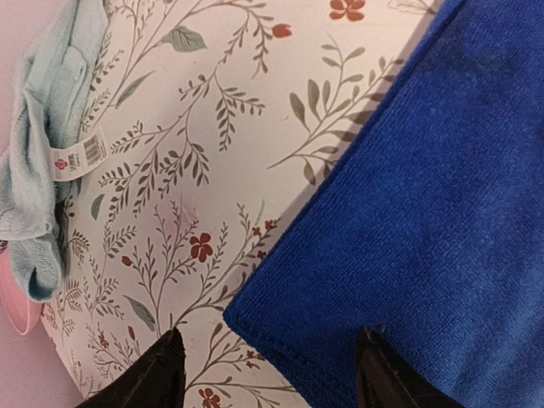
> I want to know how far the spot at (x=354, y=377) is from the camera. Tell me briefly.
The distance from the camera to the spot at (x=354, y=377) is 9.7 cm.
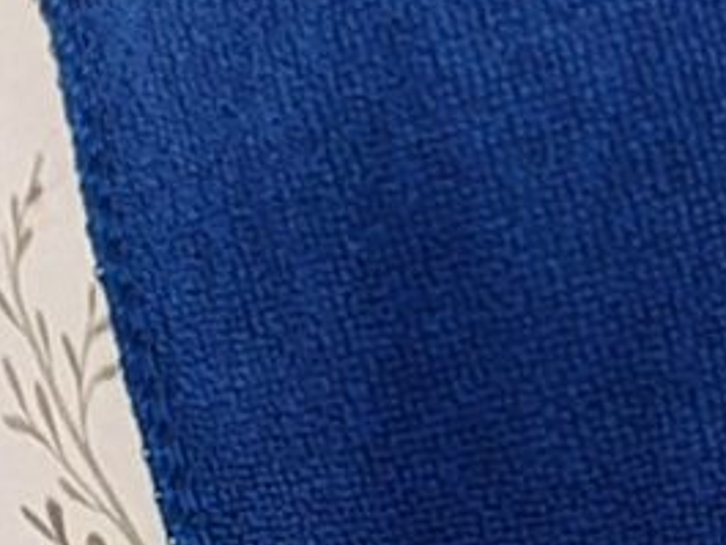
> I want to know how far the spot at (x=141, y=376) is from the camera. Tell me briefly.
The distance from the camera to the spot at (x=141, y=376) is 9.6 cm.
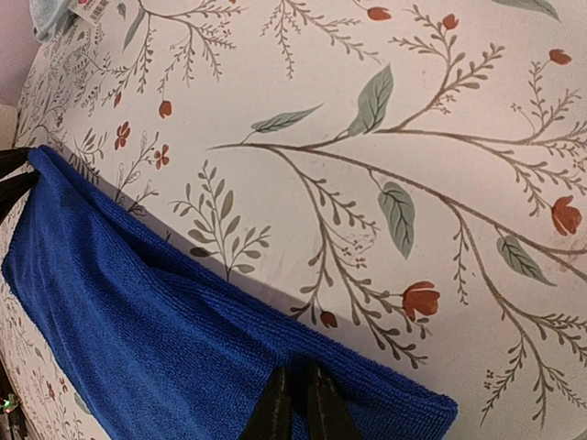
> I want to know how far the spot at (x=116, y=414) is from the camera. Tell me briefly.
The distance from the camera to the spot at (x=116, y=414) is 13.0 cm.
